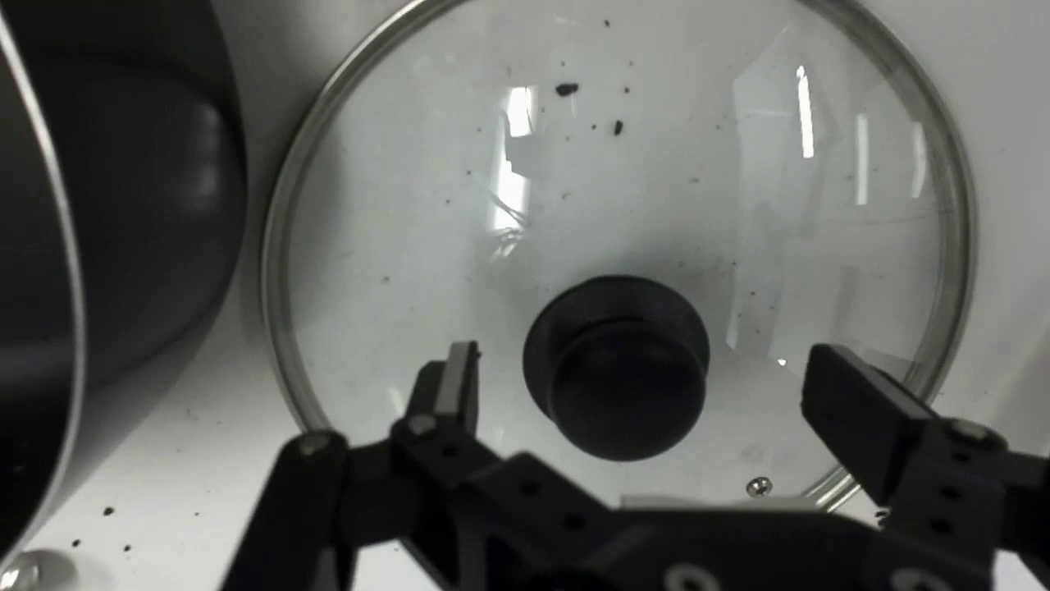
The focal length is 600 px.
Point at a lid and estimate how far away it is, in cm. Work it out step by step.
Position in the image: (661, 179)
Endpoints: (263, 246), (972, 255)
Apparent size = √((972 − 263)² + (255 − 246)²) = 709 px
True size ≈ 25.0 cm
Depth = focal length × true size ÷ apparent size = 600 × 25.0 ÷ 709 = 21.2 cm
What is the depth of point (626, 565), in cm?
7.5
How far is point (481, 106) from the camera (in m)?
0.197
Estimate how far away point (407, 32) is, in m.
0.189
